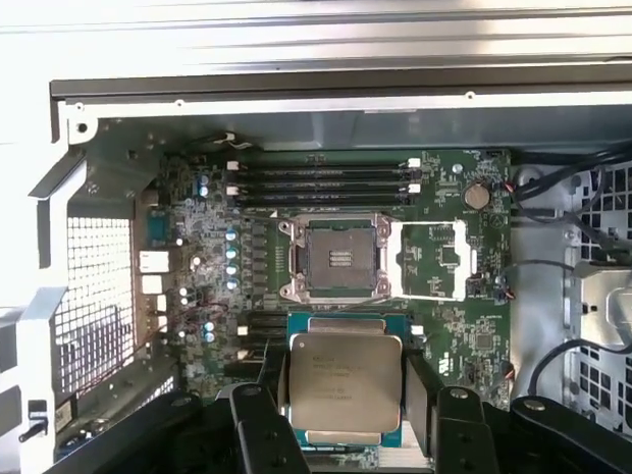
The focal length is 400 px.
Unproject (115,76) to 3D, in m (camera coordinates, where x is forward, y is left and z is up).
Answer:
(0.195, 0.097, 0.078)

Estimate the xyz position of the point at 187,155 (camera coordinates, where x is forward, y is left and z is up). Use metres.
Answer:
(0.343, 0.110, 0.070)

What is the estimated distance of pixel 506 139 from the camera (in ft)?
1.027

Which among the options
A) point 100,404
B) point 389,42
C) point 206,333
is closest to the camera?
point 100,404

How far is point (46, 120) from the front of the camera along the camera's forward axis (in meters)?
0.195

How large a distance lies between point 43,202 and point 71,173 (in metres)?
0.022

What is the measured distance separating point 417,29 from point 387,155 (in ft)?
0.316

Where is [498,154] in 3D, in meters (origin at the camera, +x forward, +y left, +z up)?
(0.334, -0.152, 0.069)

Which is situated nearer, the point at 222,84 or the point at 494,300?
the point at 222,84

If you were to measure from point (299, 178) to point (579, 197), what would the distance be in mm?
242

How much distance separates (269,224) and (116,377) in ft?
0.533

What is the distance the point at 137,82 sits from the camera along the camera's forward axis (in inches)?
7.63

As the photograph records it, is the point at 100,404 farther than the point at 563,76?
Yes

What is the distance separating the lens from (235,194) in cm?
32.7

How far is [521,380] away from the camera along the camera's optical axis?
354mm

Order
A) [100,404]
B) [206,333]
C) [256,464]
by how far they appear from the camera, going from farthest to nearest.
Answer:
[206,333], [100,404], [256,464]

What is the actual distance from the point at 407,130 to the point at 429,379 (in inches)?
7.67

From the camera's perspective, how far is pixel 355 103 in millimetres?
191

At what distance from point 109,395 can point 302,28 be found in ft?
0.970

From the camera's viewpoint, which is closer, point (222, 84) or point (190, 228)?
point (222, 84)

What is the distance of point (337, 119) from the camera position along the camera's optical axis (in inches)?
9.84

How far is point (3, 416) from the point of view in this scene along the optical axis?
1.032 feet

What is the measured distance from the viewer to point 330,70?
0.629ft
